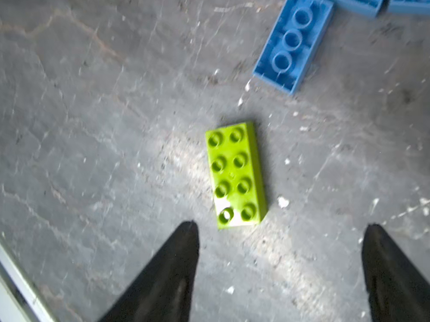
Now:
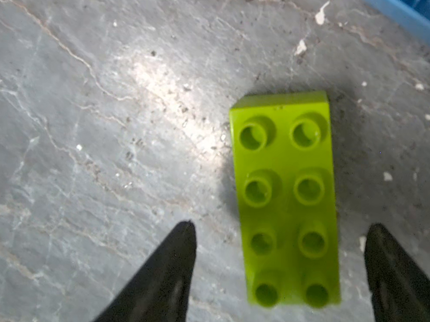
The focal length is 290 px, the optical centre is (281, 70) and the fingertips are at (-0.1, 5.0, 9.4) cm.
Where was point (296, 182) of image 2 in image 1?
[233, 159]
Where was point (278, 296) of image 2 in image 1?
[229, 218]
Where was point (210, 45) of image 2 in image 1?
[199, 106]
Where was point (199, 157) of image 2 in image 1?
[196, 163]
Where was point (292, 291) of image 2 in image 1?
[236, 215]
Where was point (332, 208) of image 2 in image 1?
[250, 170]
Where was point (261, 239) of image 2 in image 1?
[219, 189]
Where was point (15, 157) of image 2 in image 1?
[107, 174]
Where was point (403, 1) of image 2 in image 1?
[270, 77]
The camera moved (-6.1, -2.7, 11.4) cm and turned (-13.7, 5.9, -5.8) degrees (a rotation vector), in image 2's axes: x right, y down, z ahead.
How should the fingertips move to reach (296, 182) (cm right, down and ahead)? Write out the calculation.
In image 1: (233, 159)
Lens distortion: small
Corrected for the turn = (233, 159) rotated by (13.7, -5.9, 5.8) degrees = (199, 82)
Parallax in y = 82 - 182 = -100 px
Pixels from centre = 82 - 70 = 12 px
Depth = (focal length * move down - pixels from centre * move ahead) / parallax = (290 * (-2.7) - 12 * 11.4) / (-100) = (-783 - 136.8) / (-100) = -919.8 / (-100) = 9.2 cm
Right of the camera ~ 0.5 cm
Down from the camera ~ 3.3 cm
From the fingertips = (right, down, depth) - fingertips = (0.5, 3.3, 9.2) - (-0.1, 5.0, 9.4) = (0.6, -1.7, -0.2) cm
Would the fingertips close on that exact spot? maybe
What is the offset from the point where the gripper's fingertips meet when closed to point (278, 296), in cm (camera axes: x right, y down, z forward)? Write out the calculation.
In image 1: (229, 218)
Lens distortion: small
Corrected for the turn = (229, 218) rotated by (13.7, -5.9, 5.8) degrees = (193, 134)
Parallax in y = 134 - 296 = -162 px
Pixels from centre = 134 - 70 = 64 px
Depth = (focal length * move down - pixels from centre * move ahead) / parallax = (290 * (-2.7) - 64 * 11.4) / (-162) = (-783 - 729.6) / (-162) = -1512.6 / (-162) = 9.3 cm
Right of the camera ~ -0.1 cm
Down from the camera ~ 6.8 cm
From the fingertips = (right, down, depth) - fingertips = (-0.1, 6.8, 9.3) - (-0.1, 5.0, 9.4) = (0.0, 1.8, -0.1) cm
Would the fingertips close on that exact spot? maybe
